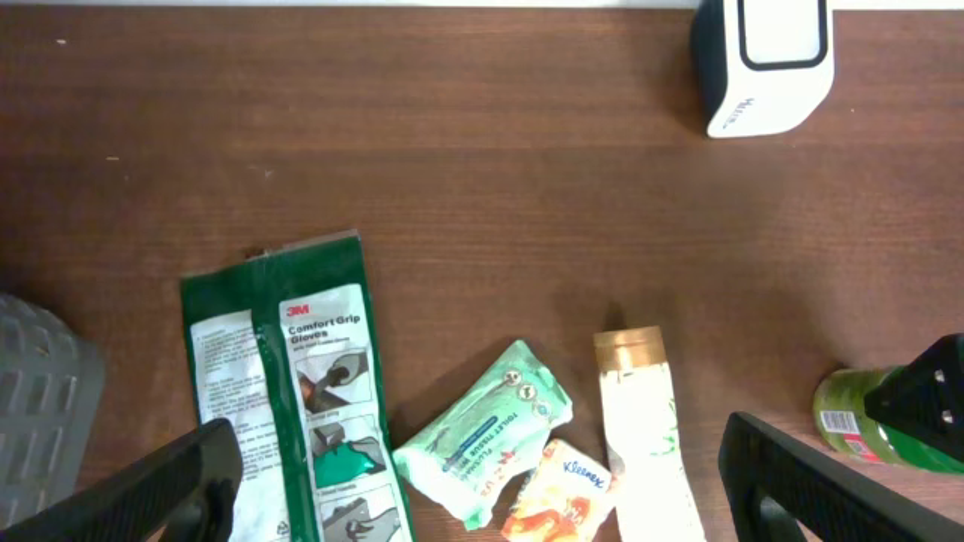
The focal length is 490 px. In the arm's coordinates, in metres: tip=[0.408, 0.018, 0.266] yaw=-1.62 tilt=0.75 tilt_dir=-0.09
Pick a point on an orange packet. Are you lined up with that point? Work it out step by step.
Orange packet: at (567, 496)
Spot straight below the gripper: (465, 425)
Offset right in the picture: about 0.069 m
Offset up in the picture: about -0.045 m
Picture right, in the arm's axes = (cos(yaw), sin(yaw)) = (cos(-1.62), sin(-1.62)) = (-0.049, -0.999)
Picture up, in the arm's axes = (-sin(yaw), cos(yaw)) = (0.999, -0.049)
Move = offset right * picture right + offset up * picture up = 0.069 * (-0.049, -0.999) + (-0.045) * (0.999, -0.049) = (-0.048, -0.067) m
Goal = tip + move = (0.408, 0.018) + (-0.048, -0.067) = (0.360, -0.049) m
Distance to move = sqrt((-0.048)^2 + (-0.067)^2) = 0.082 m
Lined up (within 0.02 m)? 0.082 >= 0.02, so no
